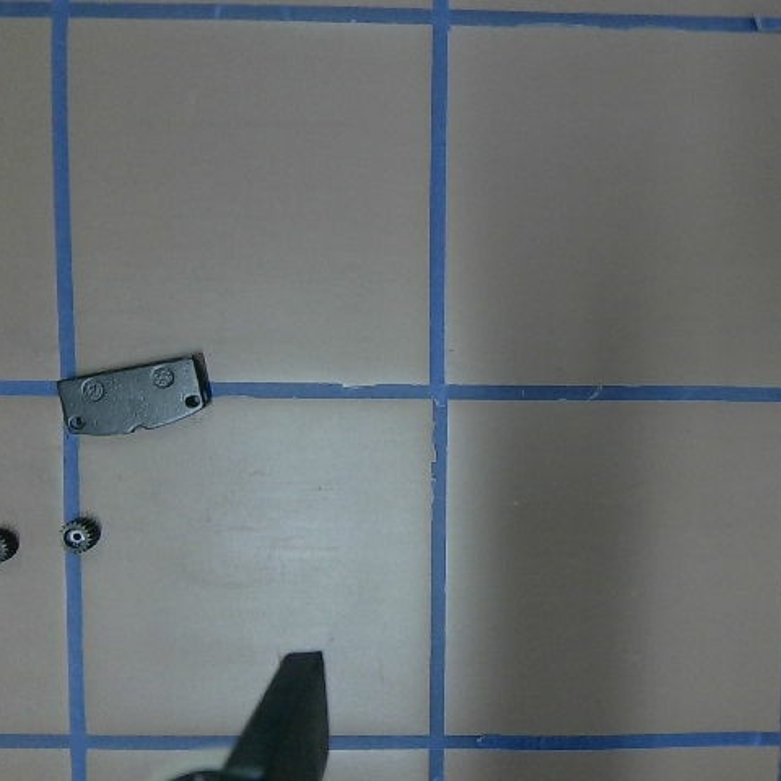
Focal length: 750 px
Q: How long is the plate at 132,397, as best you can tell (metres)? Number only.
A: 0.092
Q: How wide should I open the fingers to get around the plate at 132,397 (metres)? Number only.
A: 0.040
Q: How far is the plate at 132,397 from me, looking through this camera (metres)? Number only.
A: 0.481
